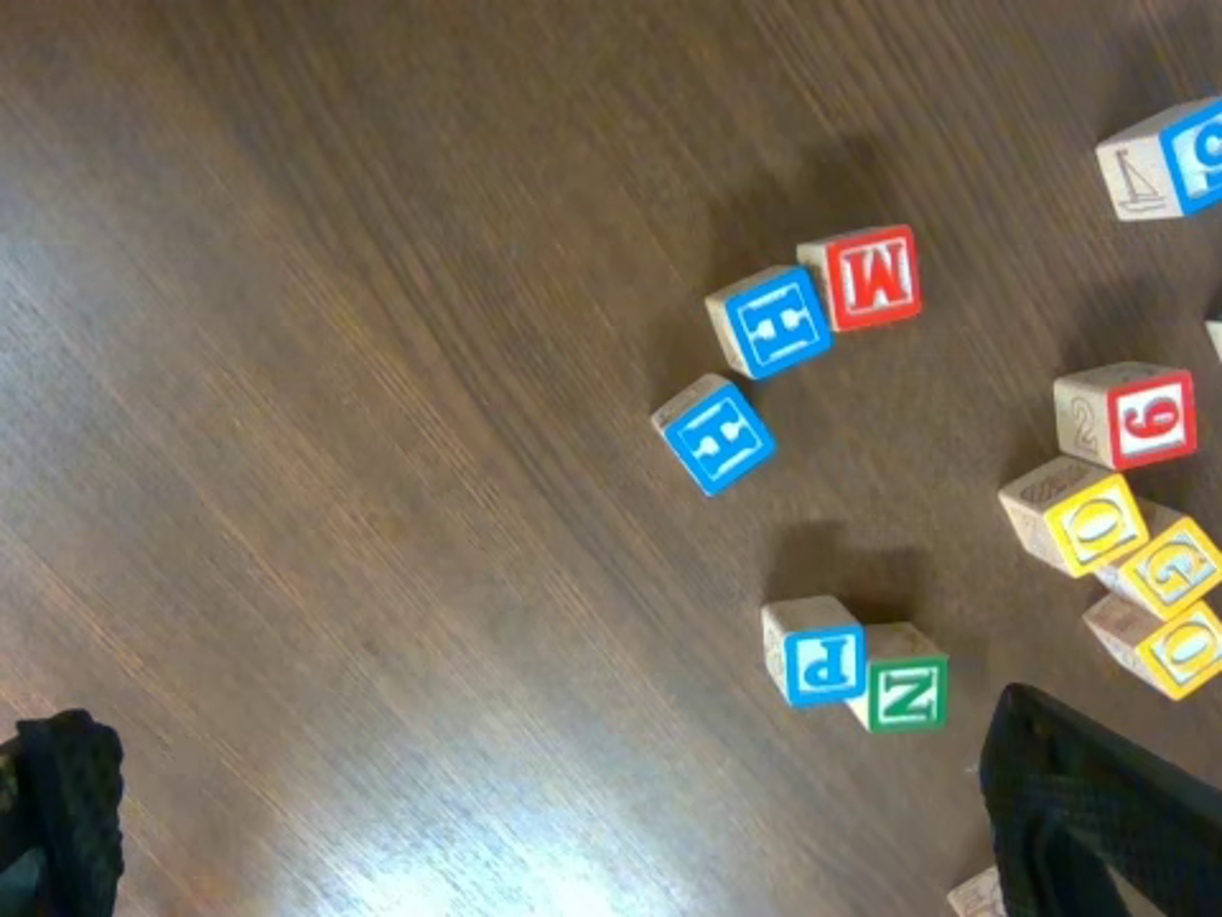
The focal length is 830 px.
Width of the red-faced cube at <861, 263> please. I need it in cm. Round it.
3 centimeters
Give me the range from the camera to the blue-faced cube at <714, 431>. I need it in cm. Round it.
29 centimeters
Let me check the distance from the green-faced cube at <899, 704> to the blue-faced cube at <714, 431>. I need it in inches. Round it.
5 inches
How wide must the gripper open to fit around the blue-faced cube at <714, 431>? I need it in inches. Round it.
1 inch
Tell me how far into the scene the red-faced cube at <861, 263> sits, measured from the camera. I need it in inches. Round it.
11 inches
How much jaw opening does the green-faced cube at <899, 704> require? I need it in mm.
30 millimeters
